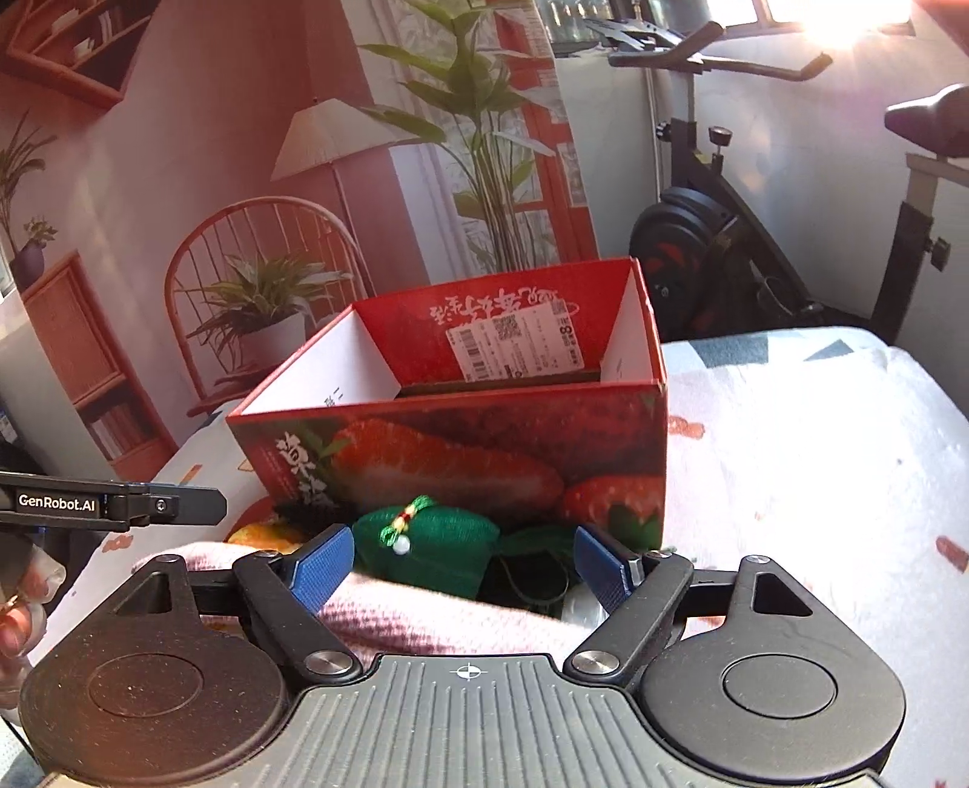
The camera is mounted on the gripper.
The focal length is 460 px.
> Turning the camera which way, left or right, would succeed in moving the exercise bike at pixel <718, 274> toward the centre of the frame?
Right
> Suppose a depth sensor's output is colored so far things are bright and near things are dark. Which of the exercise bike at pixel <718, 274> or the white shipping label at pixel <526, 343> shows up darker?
The white shipping label
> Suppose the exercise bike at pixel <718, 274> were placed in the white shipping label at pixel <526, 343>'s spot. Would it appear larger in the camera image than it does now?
Yes
